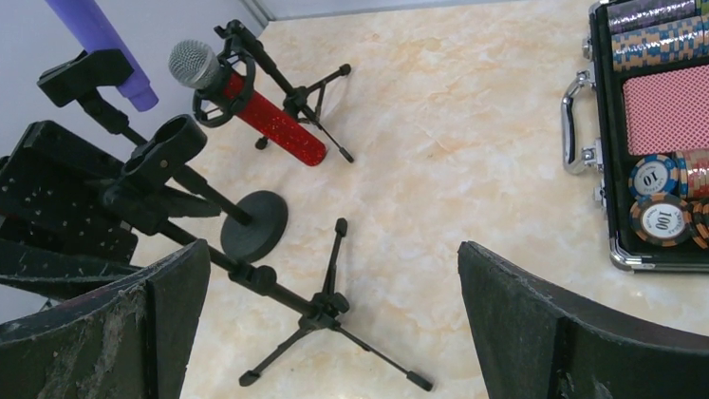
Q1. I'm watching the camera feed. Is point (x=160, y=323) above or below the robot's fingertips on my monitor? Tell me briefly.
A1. In the picture, point (x=160, y=323) is below the robot's fingertips.

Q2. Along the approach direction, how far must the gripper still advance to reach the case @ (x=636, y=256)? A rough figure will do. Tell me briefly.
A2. Around 79 millimeters to go.

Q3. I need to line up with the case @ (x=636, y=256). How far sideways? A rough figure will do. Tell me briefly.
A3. Estimate: 222 millimeters to the right.

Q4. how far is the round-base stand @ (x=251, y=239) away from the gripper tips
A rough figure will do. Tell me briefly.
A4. 420 millimeters.

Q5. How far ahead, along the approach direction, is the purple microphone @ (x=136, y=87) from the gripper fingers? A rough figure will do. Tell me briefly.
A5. Roughly 254 millimeters.

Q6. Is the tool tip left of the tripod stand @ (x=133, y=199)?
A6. no

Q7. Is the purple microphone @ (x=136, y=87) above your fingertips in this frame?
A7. Yes.

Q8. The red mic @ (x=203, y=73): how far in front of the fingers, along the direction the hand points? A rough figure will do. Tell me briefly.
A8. Around 291 millimeters forward.

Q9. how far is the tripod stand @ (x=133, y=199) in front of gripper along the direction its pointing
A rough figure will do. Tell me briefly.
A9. 83 millimeters or so.

